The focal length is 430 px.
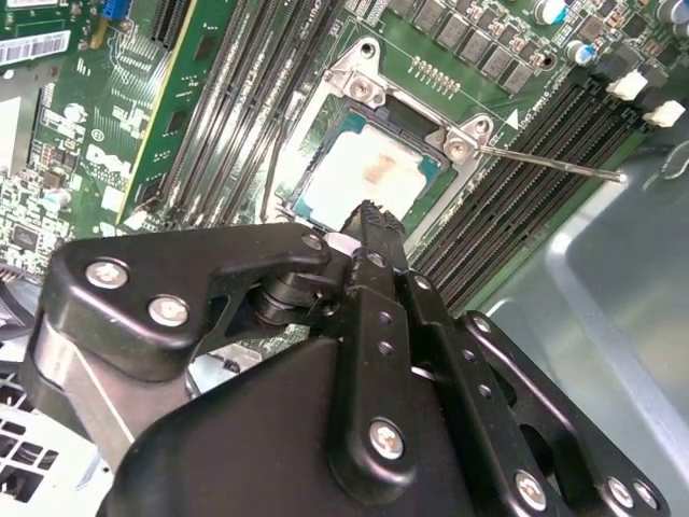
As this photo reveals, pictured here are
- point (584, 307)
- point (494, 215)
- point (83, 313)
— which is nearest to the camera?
point (83, 313)

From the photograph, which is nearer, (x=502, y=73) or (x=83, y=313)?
(x=83, y=313)

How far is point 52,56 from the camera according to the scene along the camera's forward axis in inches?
5.32

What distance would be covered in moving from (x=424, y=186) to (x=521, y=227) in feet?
0.175

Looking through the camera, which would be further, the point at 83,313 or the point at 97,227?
the point at 97,227

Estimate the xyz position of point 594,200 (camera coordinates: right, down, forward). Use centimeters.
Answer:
(11.4, -2.5, 19.1)

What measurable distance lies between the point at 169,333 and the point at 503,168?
15.8cm

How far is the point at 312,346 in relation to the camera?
83 millimetres

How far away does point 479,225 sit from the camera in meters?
0.196

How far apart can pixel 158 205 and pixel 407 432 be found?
0.540 ft

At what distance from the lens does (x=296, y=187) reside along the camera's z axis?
0.189 meters

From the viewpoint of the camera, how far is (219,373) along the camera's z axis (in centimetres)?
27.0

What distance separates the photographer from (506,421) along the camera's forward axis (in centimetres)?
7.9

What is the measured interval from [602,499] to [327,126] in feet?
0.488

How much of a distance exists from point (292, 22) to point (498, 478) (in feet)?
0.513

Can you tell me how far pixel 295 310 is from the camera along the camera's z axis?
0.360 feet

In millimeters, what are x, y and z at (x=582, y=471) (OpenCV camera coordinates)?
(48, 43, 84)

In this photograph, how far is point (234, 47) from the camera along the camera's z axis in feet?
0.525

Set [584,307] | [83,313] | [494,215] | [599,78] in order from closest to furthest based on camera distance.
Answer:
[83,313]
[599,78]
[584,307]
[494,215]

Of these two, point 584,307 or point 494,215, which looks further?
point 494,215

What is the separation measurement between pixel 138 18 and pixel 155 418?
15.5cm

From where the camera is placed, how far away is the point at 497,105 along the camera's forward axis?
0.171 metres

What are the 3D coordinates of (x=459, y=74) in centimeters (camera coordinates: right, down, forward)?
(4.5, -7.0, 16.5)
